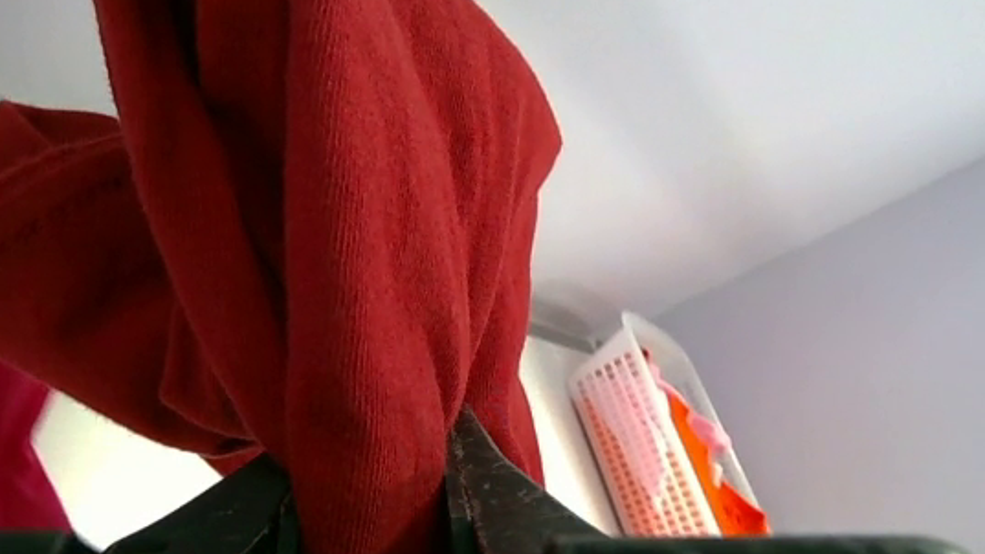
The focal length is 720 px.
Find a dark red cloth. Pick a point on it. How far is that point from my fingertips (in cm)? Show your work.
Where the fingertips would meet: pixel (391, 409), depth ≈ 14.9 cm
Dark red cloth: pixel (391, 145), depth ≈ 9.3 cm
Ahead = object depth - fingertip depth = 9.3 - 14.9 = -5.6 cm
Right of the fingertips ≈ 0.2 cm
Down from the fingertips ≈ -4.0 cm
Total distance = √(ahead² + right² + down²) = √((-5.6)² + 0.2² + (-4.0)²) = 6.9 cm
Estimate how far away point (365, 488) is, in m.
0.09
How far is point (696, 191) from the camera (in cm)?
72.2
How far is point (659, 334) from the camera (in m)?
0.91
